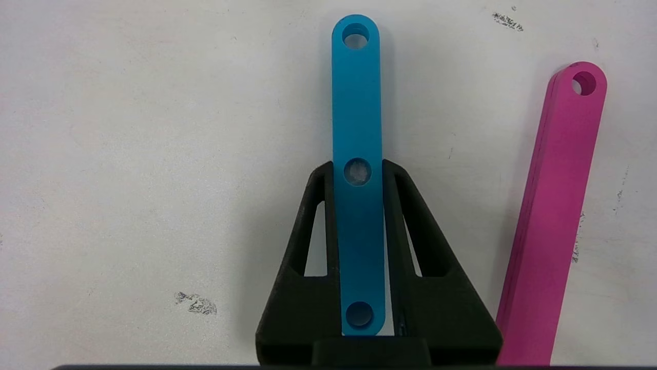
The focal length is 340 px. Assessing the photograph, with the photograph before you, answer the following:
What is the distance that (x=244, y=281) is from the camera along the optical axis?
0.121 meters

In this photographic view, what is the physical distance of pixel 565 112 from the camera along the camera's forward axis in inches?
4.62

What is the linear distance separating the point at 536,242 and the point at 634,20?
0.094 meters

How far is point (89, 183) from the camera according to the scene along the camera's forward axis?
0.123m

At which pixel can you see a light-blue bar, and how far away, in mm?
(358, 128), 117 mm

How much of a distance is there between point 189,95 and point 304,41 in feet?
0.156

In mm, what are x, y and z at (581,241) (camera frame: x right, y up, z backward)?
(93, -19, -122)

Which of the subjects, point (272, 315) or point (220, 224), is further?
point (220, 224)

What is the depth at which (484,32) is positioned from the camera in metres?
0.126

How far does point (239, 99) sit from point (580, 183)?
12.6cm

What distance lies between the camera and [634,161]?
124 millimetres

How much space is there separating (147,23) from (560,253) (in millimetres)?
172

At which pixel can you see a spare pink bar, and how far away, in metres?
[554,216], 0.115 metres

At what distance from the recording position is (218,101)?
0.408 ft

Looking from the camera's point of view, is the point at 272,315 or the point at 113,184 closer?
the point at 272,315

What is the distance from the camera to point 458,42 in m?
0.126

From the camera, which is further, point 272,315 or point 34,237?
point 34,237

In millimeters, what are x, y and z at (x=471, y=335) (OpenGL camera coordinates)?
(31, -32, -72)

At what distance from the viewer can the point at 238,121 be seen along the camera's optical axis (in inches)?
4.89
